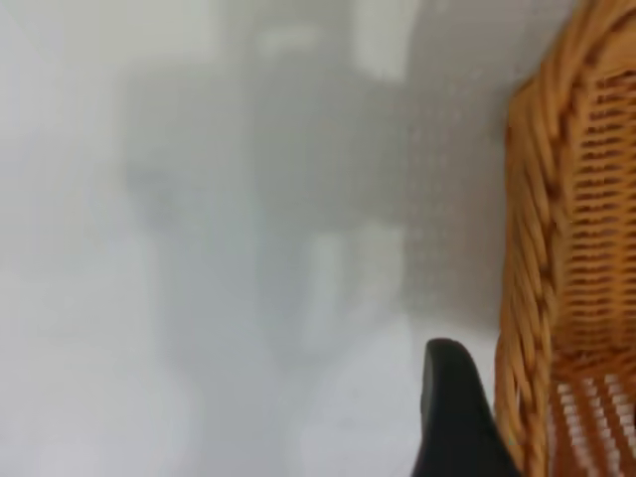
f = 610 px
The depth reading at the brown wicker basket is 11.2 inches.
